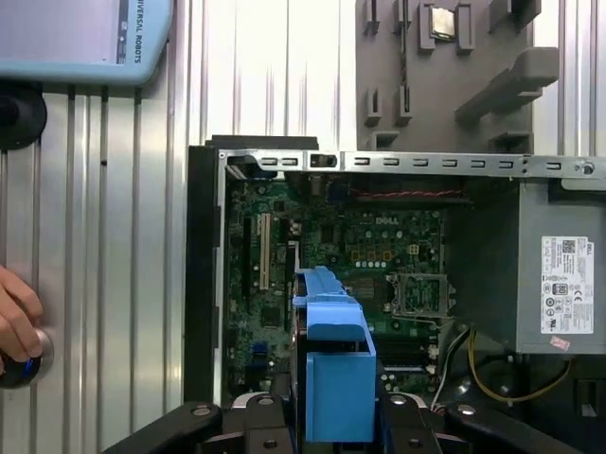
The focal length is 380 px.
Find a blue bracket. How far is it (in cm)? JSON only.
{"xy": [339, 392], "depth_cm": 11.1}
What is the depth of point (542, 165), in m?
0.28
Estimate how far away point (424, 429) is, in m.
0.09
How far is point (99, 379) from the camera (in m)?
0.45
